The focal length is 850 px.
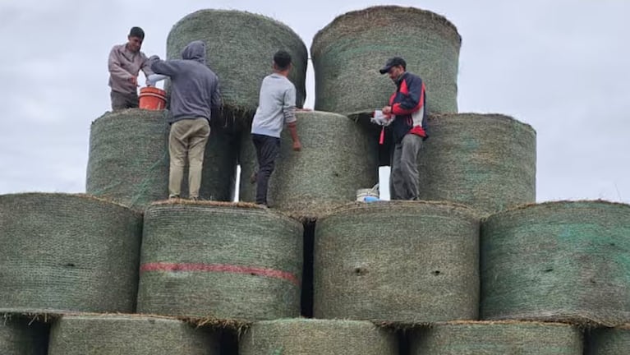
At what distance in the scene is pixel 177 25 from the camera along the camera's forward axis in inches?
331

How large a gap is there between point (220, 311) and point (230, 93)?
244 cm

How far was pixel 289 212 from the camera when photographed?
285 inches

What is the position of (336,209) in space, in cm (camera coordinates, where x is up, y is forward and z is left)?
(-26, 668, -17)

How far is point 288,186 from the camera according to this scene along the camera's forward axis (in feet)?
24.6

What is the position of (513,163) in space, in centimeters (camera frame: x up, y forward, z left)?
(12, 773, -181)

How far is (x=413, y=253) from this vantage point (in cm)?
628

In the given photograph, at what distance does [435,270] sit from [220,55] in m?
3.07

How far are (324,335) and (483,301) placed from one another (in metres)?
1.57

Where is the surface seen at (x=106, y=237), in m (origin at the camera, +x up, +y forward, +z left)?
(-0.46, 6.52, 1.60)

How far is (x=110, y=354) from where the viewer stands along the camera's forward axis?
5.76 metres

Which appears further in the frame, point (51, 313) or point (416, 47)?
point (416, 47)

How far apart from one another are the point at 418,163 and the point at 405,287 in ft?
6.13

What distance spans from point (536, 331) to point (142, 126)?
13.0 ft

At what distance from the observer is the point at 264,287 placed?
6.33m

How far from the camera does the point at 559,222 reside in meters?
6.35

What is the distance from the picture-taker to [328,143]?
7.59m

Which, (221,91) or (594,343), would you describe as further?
(221,91)

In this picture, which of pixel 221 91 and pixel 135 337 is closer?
pixel 135 337

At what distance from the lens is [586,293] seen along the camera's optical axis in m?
6.13

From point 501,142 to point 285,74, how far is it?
2076 millimetres
